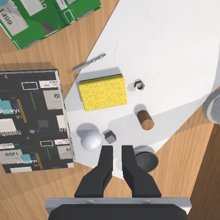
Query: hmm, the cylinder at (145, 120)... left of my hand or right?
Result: right
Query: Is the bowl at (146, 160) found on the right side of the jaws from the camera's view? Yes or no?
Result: yes
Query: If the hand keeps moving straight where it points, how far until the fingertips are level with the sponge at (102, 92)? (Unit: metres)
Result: 0.178 m
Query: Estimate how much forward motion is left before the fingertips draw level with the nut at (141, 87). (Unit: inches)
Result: 8.3 in
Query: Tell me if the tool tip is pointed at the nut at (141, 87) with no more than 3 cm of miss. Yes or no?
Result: no
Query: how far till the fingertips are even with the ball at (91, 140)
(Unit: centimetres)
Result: 14.9 cm
